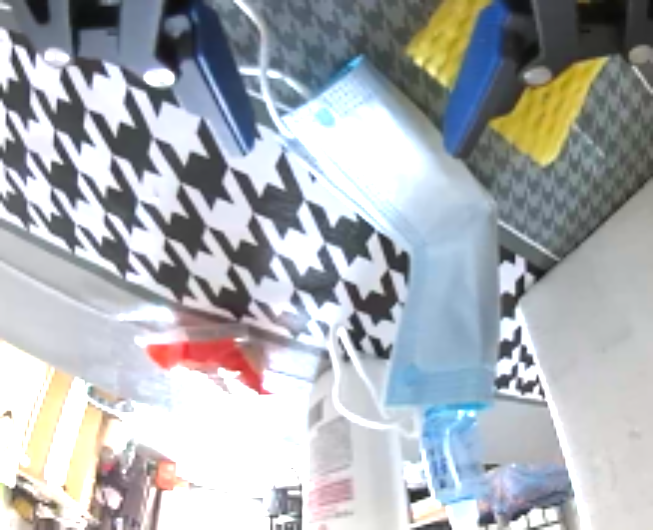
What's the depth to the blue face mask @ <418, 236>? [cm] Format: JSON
{"value_cm": 16.3}
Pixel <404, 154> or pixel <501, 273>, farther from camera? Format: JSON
{"value": "pixel <501, 273>"}
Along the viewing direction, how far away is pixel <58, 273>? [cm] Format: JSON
{"value_cm": 19.5}
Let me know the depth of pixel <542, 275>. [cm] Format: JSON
{"value_cm": 19.3}
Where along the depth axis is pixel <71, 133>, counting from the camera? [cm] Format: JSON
{"value_cm": 13.7}
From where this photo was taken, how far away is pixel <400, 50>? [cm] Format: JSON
{"value_cm": 11.8}
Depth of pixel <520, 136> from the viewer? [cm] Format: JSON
{"value_cm": 11.9}
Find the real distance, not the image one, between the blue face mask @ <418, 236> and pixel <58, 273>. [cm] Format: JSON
{"value_cm": 21.4}
